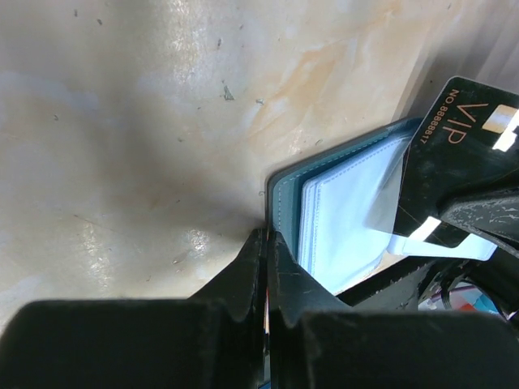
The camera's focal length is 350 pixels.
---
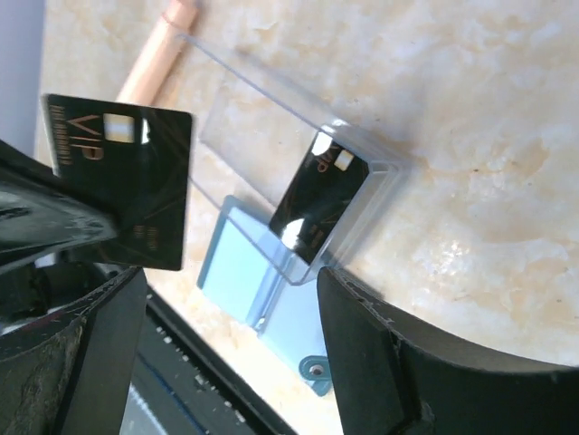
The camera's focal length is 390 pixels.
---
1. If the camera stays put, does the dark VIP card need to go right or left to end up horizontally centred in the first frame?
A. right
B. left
B
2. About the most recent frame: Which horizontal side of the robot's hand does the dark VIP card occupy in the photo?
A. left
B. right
A
